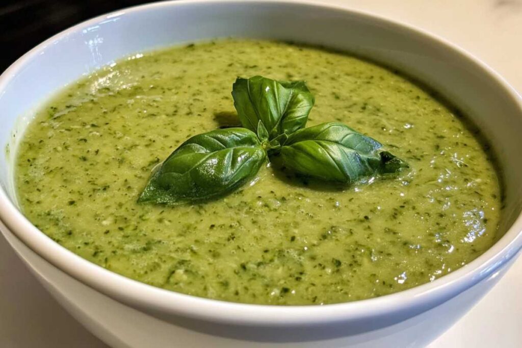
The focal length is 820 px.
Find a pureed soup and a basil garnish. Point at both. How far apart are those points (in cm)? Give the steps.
Pureed soup: at (268, 208), depth ≈ 23.8 cm
Basil garnish: at (261, 140), depth ≈ 25.2 cm
Difference across the image ≈ 2.0 cm
Depth difference = 25.2 − 23.8 = 1.4 cm
Distance = √(difference across the image² + depth difference²) = √(2.0² + 1.4²) = 2.4 cm
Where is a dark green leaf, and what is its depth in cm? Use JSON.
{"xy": [205, 167], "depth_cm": 23.1}
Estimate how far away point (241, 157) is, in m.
0.24
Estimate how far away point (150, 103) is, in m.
0.29
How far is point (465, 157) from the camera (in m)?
0.27
